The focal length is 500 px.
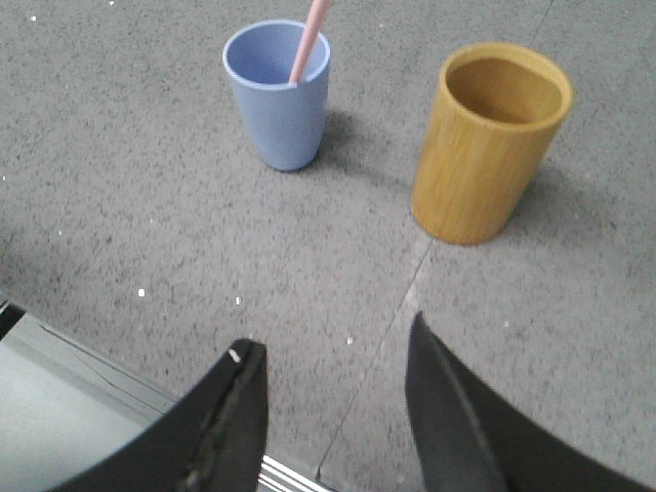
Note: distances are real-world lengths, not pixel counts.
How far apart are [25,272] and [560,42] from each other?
0.55m

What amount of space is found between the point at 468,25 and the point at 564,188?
23.4 centimetres

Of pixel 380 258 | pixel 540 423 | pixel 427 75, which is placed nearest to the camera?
pixel 540 423

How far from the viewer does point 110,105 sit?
1.622 feet

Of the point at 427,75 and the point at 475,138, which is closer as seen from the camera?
the point at 475,138

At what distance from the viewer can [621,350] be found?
352 mm

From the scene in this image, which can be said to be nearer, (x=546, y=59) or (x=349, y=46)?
(x=546, y=59)

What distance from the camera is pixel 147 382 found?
344 mm

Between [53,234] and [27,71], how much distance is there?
0.22 m

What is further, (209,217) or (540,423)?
(209,217)

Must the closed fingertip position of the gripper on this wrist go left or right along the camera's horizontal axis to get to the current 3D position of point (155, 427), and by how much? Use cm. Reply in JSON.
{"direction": "left", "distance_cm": 2.9}

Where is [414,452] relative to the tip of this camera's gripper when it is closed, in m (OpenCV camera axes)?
(0.053, 0.104, 0.200)

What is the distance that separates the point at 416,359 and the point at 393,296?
276 mm

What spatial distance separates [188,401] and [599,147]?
47.1cm

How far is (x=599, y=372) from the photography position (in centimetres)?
34.3

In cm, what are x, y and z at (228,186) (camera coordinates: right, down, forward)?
(-8.4, -4.2, 43.7)

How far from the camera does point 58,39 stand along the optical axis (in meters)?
0.55

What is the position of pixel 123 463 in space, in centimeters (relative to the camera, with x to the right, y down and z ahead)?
(-2.7, 3.1, 6.8)

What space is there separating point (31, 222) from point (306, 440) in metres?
0.28

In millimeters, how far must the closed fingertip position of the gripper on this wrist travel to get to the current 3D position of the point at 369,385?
235

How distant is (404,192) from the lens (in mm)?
430

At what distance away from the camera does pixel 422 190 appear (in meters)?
0.38

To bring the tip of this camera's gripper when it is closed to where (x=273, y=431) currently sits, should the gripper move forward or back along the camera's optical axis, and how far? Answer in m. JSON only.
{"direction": "forward", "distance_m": 0.208}

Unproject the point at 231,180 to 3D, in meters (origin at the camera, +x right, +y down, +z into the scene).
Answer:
(-0.082, -0.047, 0.440)

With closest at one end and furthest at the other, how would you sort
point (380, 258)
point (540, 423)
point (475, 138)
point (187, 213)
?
point (475, 138)
point (540, 423)
point (380, 258)
point (187, 213)

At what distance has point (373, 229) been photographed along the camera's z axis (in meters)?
0.41

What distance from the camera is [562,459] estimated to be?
0.07 meters
